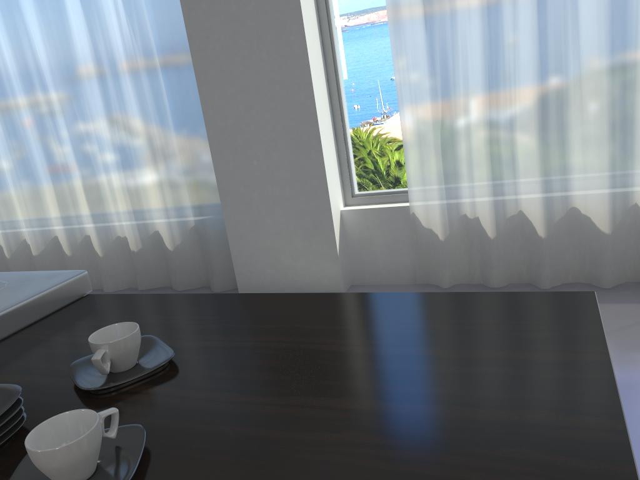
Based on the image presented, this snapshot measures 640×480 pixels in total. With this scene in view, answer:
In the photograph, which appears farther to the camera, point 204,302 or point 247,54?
point 247,54

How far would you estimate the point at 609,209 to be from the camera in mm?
2799

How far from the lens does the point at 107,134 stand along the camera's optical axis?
3.78 metres

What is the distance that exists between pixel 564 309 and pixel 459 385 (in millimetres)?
271

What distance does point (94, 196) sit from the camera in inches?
157

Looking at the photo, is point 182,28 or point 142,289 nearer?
point 182,28

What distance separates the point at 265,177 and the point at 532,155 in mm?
1526

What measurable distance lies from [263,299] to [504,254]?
228 cm

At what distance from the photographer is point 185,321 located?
3.48 feet

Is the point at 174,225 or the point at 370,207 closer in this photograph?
the point at 370,207

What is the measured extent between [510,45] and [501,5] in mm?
199

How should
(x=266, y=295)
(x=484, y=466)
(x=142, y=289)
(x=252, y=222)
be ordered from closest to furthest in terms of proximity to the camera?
(x=484, y=466), (x=266, y=295), (x=252, y=222), (x=142, y=289)

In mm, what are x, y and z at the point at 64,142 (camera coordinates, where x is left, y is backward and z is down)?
(1854, -4016, -709)

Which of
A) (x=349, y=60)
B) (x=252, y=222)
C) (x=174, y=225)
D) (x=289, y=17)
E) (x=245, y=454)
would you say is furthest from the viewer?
(x=174, y=225)

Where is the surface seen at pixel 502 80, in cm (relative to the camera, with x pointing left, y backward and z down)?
(-94, -285, -82)

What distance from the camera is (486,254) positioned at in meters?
3.12

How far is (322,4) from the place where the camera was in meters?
3.21

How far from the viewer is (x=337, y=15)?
127 inches

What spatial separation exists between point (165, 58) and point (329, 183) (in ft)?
4.25

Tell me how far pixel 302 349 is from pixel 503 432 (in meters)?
0.35

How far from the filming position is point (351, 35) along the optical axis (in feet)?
10.6

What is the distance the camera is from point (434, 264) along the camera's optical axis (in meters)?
3.25

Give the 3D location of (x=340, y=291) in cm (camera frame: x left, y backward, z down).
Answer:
(-13, -345, 32)
